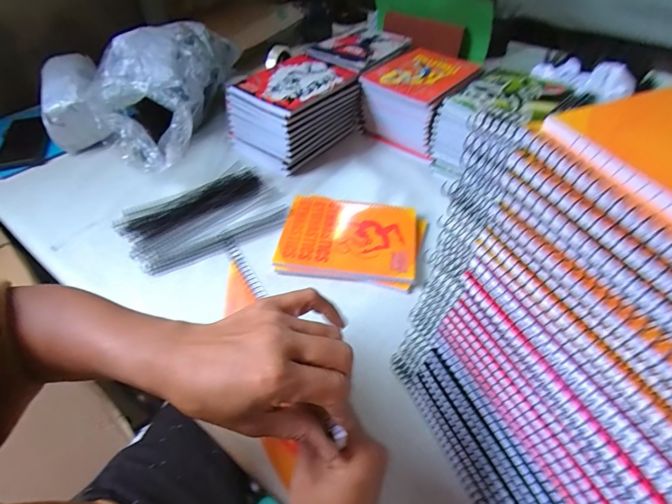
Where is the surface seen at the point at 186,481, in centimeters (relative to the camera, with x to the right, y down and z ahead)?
(-19.5, 29.9, 47.5)

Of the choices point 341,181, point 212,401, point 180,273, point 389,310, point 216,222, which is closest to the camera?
point 212,401

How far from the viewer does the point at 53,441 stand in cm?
52.9

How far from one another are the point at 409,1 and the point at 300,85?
0.341 m

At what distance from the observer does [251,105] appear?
633 millimetres

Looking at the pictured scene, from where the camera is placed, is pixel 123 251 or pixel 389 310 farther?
pixel 123 251

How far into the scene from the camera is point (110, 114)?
627 millimetres

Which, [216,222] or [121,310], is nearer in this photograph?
[121,310]

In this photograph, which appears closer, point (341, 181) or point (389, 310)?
point (389, 310)

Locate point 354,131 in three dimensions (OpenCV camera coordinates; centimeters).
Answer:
(3.9, -25.2, 76.4)

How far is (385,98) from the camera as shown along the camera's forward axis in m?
0.661

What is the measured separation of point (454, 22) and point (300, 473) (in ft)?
2.839

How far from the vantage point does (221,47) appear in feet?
2.776

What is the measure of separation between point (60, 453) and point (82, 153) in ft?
1.714

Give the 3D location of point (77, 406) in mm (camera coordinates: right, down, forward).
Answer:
(-388, 232, 548)

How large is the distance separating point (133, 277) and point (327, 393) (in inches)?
16.95

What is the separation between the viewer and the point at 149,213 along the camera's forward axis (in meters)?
0.595

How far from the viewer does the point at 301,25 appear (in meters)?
1.104

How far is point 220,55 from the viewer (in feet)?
2.852

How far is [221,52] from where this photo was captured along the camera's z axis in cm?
86.4

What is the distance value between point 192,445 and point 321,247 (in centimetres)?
33.0

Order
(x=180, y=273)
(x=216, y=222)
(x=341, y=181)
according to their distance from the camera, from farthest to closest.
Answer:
1. (x=341, y=181)
2. (x=216, y=222)
3. (x=180, y=273)

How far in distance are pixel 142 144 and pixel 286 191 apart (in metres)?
0.258
